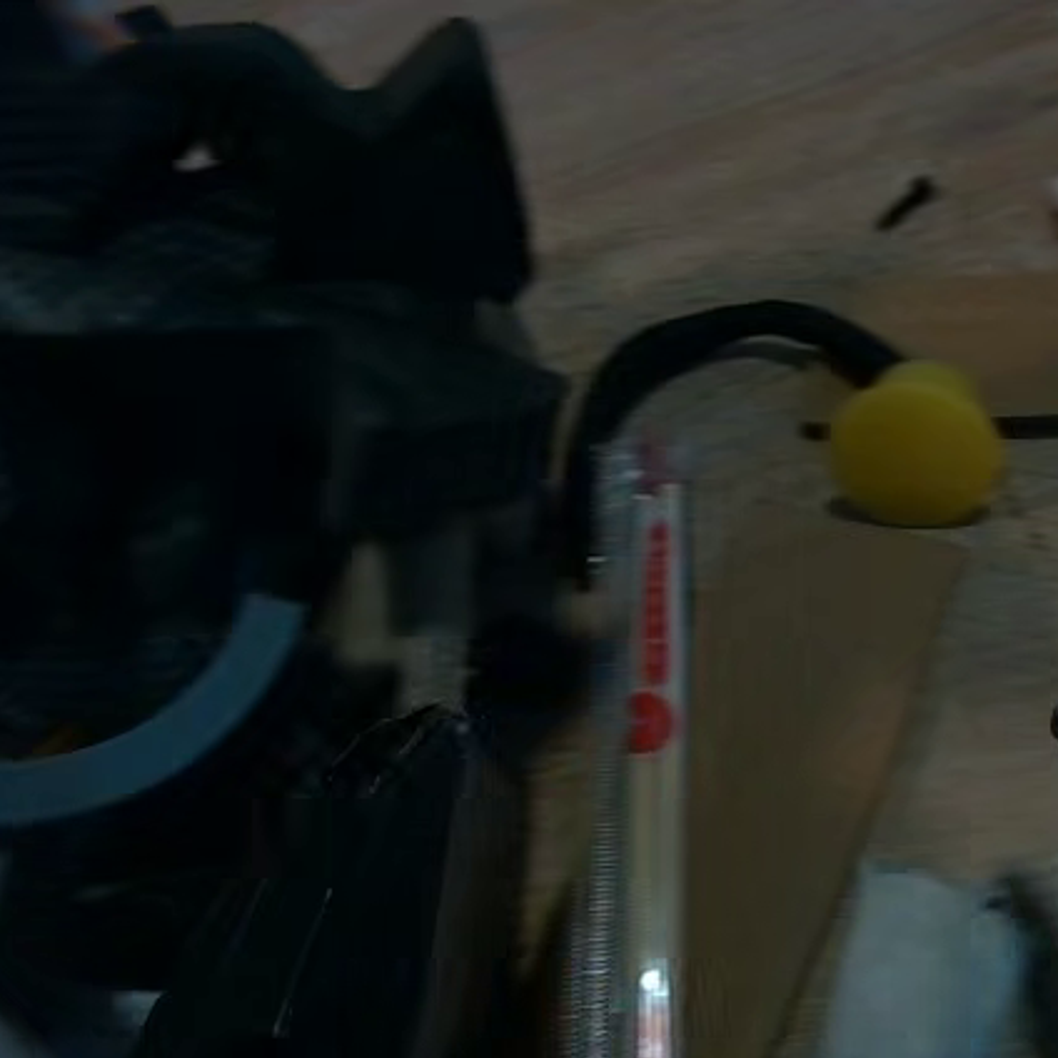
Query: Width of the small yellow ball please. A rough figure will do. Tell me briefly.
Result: Probably around 3 cm.
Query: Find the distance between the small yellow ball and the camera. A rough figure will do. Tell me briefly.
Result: Estimated at 18 cm.
